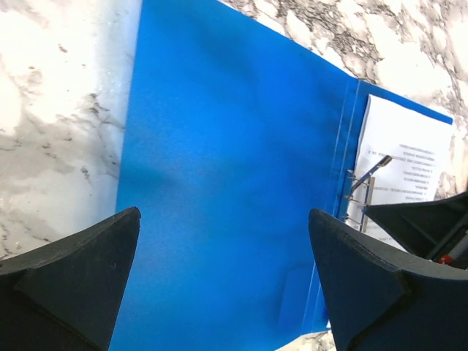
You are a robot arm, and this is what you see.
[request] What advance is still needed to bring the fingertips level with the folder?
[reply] 0.128 metres
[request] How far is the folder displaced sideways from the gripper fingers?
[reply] right by 0.014 metres
